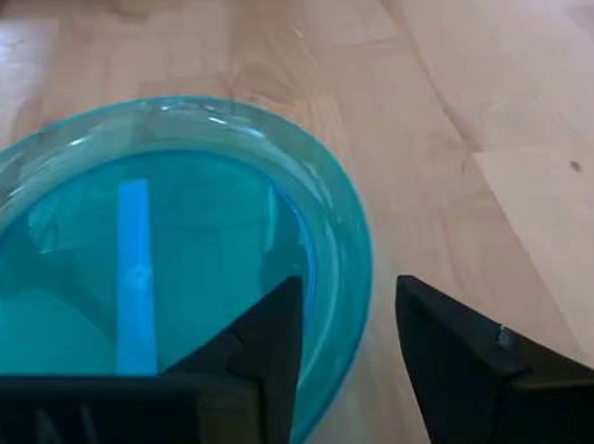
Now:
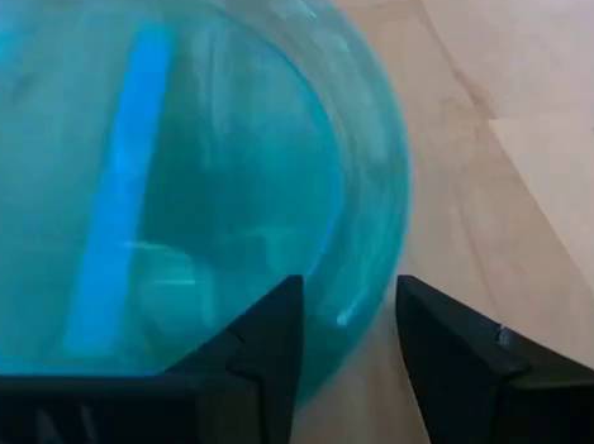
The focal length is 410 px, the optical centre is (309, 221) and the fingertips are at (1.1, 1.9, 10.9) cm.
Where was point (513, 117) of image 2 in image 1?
[497, 150]
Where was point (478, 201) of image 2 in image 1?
[462, 232]
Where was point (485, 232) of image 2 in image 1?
[468, 260]
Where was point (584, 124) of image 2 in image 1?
[562, 157]
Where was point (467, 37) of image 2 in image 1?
[456, 72]
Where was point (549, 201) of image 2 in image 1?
[526, 231]
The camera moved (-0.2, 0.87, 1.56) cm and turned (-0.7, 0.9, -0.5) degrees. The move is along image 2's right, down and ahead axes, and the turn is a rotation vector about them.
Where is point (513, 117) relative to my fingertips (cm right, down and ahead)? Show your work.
Same point in image 1: (497, 150)
Lens distortion: small
Without the rotation = (497, 150) rotated by (0.7, -0.9, 0.5) degrees = (490, 147)
Shift in y = 147 - 117 = 30 px
Pixels from centre = 147 - 221 = -74 px
Depth = (focal length * move down - pixels from centre * move ahead) / shift = (410 * 0.87 - (-74) * 1.56) / 30 = (356.7 - (-115.44)) / 30 = 472.14 / 30 = 15.7 cm
Right of the camera = (x - centre x) * depth / focal length = (513 - 309) * 15.7 / 410 = 7.8 cm
Down from the camera = (y - centre y) * depth / focal length = (117 - 221) * 15.7 / 410 = -4.0 cm
Offset = (right, down, depth) - fingertips = (7.8, -4.0, 15.7) - (1.1, 1.9, 10.9) = (6.7, -5.9, 4.8) cm
Would closing now pinch that exact spot? no
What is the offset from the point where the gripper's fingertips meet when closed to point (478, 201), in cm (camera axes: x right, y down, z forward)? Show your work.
Same point in image 1: (462, 232)
Lens distortion: small
Without the rotation = (462, 232) rotated by (0.7, -0.9, 0.5) degrees = (455, 228)
Shift in y = 228 - 201 = 27 px
Pixels from centre = 228 - 221 = 7 px
Depth = (focal length * move down - pixels from centre * move ahead) / shift = (410 * 0.87 - 7 * 1.56) / 27 = (356.7 - 10.92) / 27 = 345.78 / 27 = 12.8 cm
Right of the camera = (x - centre x) * depth / focal length = (478 - 309) * 12.8 / 410 = 5.3 cm
Down from the camera = (y - centre y) * depth / focal length = (201 - 221) * 12.8 / 410 = -0.6 cm
Offset = (right, down, depth) - fingertips = (5.3, -0.6, 12.8) - (1.1, 1.9, 10.9) = (4.2, -2.5, 1.9) cm
Would closing now pinch that exact spot? no
